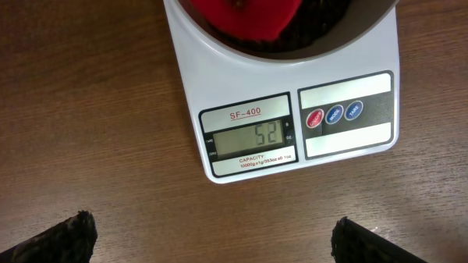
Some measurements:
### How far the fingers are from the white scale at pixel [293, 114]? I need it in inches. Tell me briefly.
I'd put it at 4.8 inches.

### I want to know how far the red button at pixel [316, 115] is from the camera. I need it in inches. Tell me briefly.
7.4 inches from the camera.

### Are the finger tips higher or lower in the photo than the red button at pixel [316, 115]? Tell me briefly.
In the photo, the finger tips appear lower than the red button at pixel [316, 115].

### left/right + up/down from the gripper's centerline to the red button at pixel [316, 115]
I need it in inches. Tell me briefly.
Just 2.9 inches right and 0.2 inches up.

